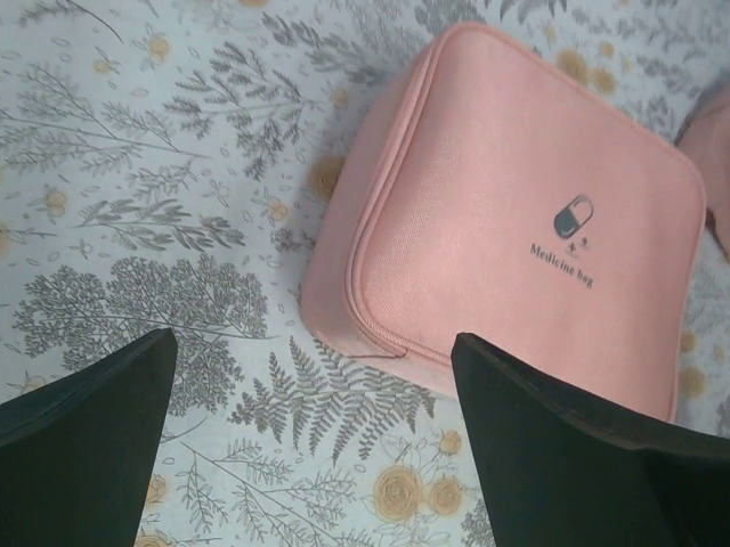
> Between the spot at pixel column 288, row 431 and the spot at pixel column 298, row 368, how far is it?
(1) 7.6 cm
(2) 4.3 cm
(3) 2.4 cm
(2) 4.3 cm
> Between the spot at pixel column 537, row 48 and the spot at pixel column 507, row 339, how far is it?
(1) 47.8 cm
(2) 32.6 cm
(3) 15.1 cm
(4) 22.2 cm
(2) 32.6 cm
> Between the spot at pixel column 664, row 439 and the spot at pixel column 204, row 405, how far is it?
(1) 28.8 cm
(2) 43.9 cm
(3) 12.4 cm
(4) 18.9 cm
(1) 28.8 cm
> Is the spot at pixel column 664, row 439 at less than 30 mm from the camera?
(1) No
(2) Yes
(1) No
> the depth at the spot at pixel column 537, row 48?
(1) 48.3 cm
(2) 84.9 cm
(1) 48.3 cm
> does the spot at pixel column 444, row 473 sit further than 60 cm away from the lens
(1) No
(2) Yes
(1) No
